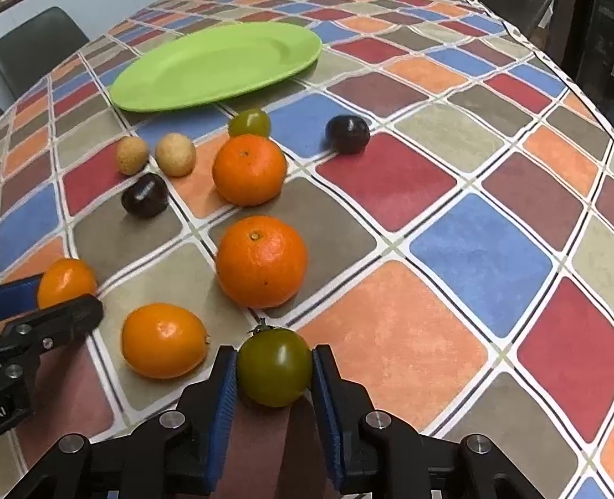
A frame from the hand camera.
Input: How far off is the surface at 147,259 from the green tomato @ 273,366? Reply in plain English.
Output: Around 10.6 cm.
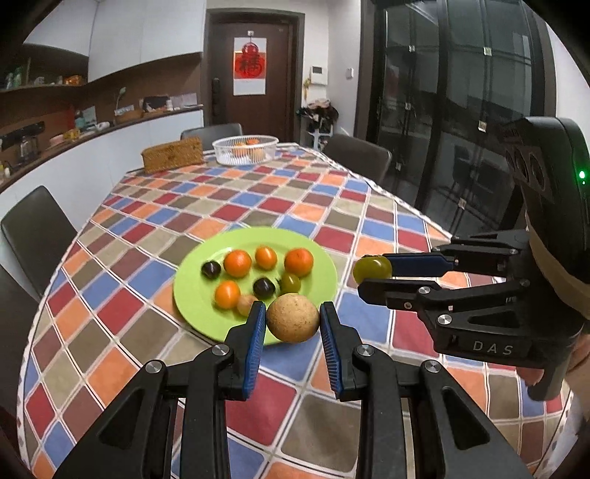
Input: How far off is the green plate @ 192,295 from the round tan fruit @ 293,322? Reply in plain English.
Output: Around 20.2 cm.
